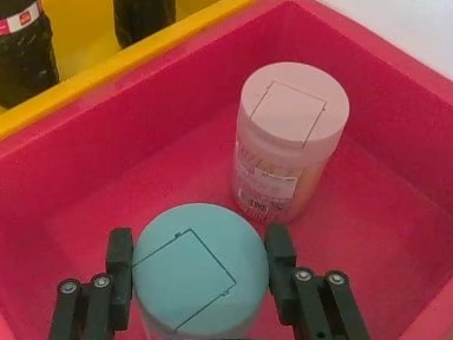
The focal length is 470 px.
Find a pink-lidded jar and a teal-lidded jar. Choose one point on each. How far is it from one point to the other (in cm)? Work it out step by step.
Pink-lidded jar: at (288, 141), depth ≈ 20.0 cm
Teal-lidded jar: at (197, 272), depth ≈ 15.4 cm
Gap across the image ≈ 6.0 cm
Depth gap = 20.0 − 15.4 = 4.6 cm
Distance = √(gap across the image² + depth gap²) = √(6.0² + 4.6²) = 7.6 cm
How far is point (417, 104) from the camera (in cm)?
24.5
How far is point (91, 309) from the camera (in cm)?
13.1
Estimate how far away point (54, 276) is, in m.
0.243
